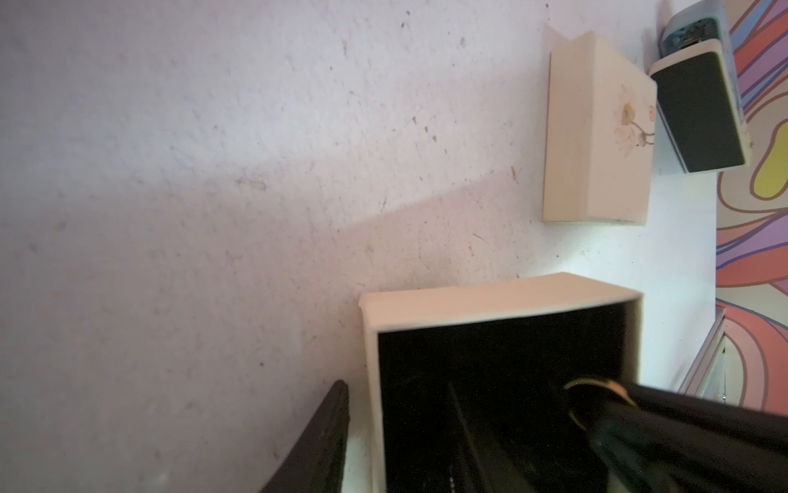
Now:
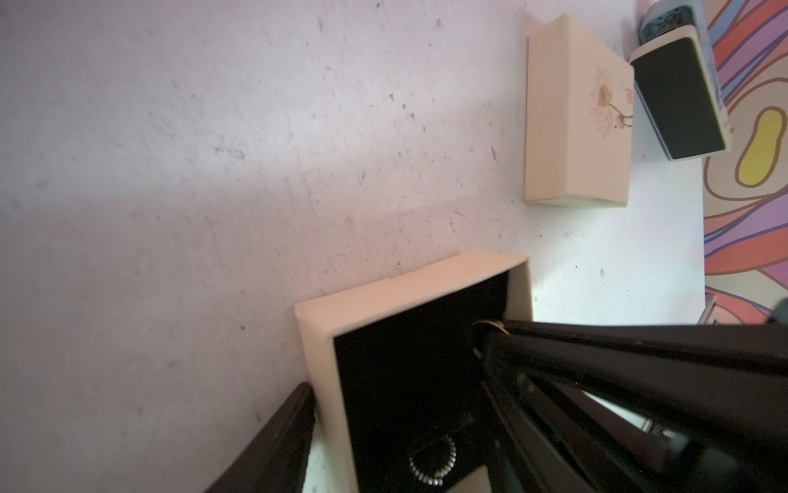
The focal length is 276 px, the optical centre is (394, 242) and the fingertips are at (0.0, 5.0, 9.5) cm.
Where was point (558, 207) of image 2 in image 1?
[576, 225]
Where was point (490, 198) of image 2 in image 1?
[509, 219]
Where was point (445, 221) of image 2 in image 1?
[464, 245]
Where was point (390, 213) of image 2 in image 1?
[411, 239]
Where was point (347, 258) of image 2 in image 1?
[366, 287]
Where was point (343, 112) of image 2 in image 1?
[365, 138]
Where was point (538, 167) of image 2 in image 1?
[558, 188]
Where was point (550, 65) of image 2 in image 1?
[574, 84]
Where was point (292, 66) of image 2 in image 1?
[315, 92]
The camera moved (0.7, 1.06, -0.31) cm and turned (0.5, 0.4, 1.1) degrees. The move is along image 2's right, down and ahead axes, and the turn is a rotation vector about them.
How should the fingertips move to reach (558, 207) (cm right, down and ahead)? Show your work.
Same point in image 1: (576, 225)
Lens distortion: small
With the camera's turn undone = (576, 225) rotated by (-0.5, -0.4, -1.1) degrees = (573, 224)
Parallax in y = 224 - 207 = 17 px
Pixels from centre = 224 - 242 = -18 px
Depth = (focal length * move down - pixels from centre * move ahead) / parallax = (276 * 1.06 - (-18) * (-0.31)) / 17 = (292.56 - 5.58) / 17 = 286.98 / 17 = 16.9 cm
Right of the camera = (x - centre x) * depth / focal length = (558 - 394) * 16.9 / 276 = 10.0 cm
Down from the camera = (y - centre y) * depth / focal length = (207 - 242) * 16.9 / 276 = -2.1 cm
From the fingertips = (right, down, depth) - fingertips = (10.0, -2.1, 16.9) - (0.0, 5.0, 9.5) = (10.0, -7.1, 7.4) cm
Is that point where the fingertips would close? no
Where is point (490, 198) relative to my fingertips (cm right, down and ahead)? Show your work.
Same point in image 1: (509, 219)
Lens distortion: small
With the camera's turn undone = (509, 219) rotated by (-0.5, -0.4, -1.1) degrees = (506, 219)
Parallax in y = 219 - 198 = 21 px
Pixels from centre = 219 - 242 = -23 px
Depth = (focal length * move down - pixels from centre * move ahead) / parallax = (276 * 1.06 - (-23) * (-0.31)) / 21 = (292.56 - 7.13) / 21 = 285.43 / 21 = 13.6 cm
Right of the camera = (x - centre x) * depth / focal length = (490 - 394) * 13.6 / 276 = 4.7 cm
Down from the camera = (y - centre y) * depth / focal length = (198 - 242) * 13.6 / 276 = -2.2 cm
From the fingertips = (right, down, depth) - fingertips = (4.7, -2.2, 13.6) - (0.0, 5.0, 9.5) = (4.7, -7.2, 4.1) cm
Is that point where the fingertips would close? no
